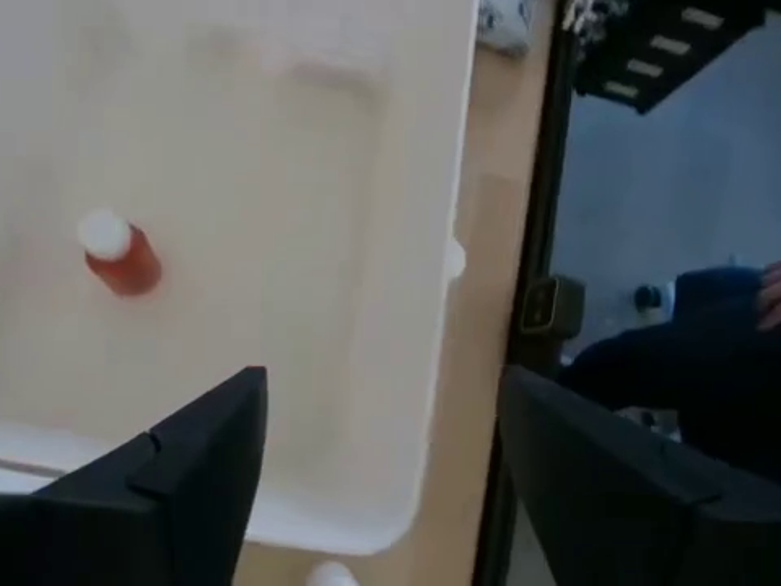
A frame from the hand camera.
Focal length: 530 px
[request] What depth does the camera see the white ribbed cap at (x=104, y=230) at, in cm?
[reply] around 33.8 cm
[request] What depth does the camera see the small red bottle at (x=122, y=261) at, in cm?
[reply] around 35.2 cm
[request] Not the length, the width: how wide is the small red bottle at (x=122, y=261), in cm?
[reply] around 4.2 cm
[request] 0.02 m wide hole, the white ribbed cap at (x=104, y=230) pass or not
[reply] no
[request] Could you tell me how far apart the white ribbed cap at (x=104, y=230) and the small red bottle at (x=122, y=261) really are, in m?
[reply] around 0.025 m
